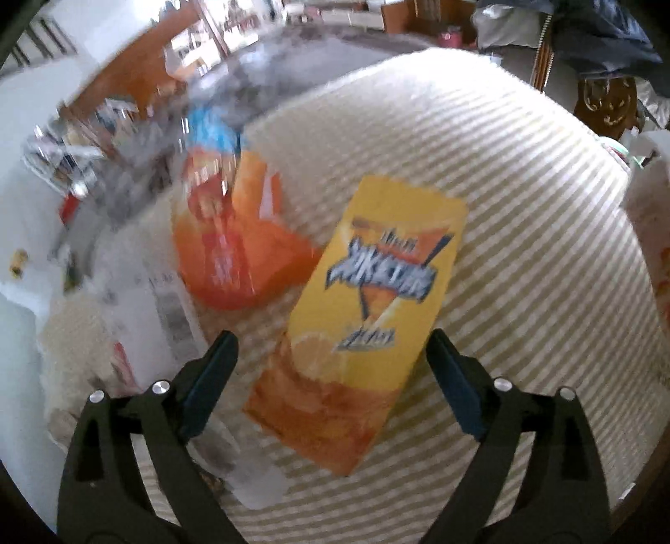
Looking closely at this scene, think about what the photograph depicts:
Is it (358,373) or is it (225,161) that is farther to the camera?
(225,161)

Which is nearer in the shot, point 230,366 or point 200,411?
point 200,411

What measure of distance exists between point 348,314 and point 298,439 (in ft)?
0.199

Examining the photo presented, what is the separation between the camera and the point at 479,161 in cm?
15.2

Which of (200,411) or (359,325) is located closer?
(200,411)

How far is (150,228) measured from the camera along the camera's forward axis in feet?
0.690

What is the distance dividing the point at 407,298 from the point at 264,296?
74 millimetres

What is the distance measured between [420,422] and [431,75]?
293mm

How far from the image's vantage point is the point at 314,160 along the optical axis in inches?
7.24

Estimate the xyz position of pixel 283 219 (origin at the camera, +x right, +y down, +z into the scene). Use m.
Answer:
(-0.034, -0.030, 0.170)

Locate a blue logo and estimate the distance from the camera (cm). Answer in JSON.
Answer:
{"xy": [368, 318], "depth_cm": 10.4}

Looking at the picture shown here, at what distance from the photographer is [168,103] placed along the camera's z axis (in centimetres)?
36.3

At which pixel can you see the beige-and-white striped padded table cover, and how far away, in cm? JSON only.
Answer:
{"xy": [523, 251], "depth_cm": 12.4}

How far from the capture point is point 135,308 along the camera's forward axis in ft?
0.574

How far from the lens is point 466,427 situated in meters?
0.065

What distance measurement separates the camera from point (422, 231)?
0.369 feet

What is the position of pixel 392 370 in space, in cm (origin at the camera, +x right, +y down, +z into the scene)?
(2.3, 4.2, 9.4)

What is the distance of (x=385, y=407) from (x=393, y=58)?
334 mm

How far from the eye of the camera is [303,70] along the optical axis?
0.257m
